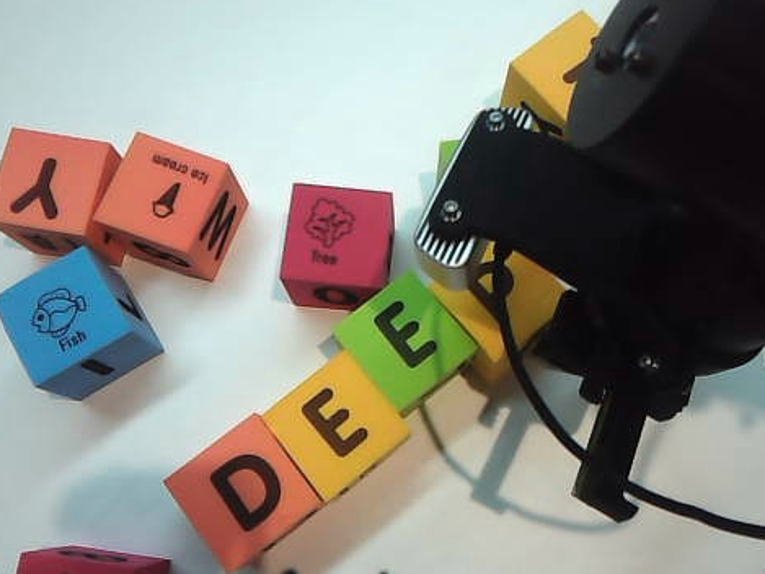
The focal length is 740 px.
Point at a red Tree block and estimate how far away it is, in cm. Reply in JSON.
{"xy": [338, 243], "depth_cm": 36.0}
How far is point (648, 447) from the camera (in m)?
0.386
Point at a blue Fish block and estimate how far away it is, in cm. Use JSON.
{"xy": [77, 322], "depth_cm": 34.9}
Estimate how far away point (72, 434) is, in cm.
38.6
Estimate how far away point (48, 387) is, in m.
0.351
